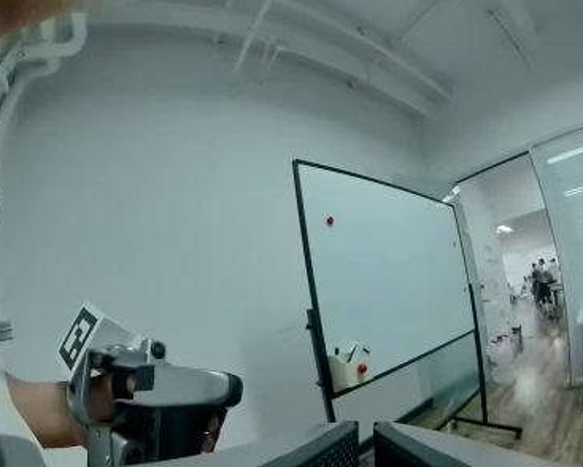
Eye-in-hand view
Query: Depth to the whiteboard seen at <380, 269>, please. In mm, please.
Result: 987mm
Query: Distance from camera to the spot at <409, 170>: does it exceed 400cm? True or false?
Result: false
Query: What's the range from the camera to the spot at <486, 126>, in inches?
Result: 81.2in
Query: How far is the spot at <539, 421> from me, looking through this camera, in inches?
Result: 29.3in
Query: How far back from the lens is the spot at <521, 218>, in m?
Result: 1.803m
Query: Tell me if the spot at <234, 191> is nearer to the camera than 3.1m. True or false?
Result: true
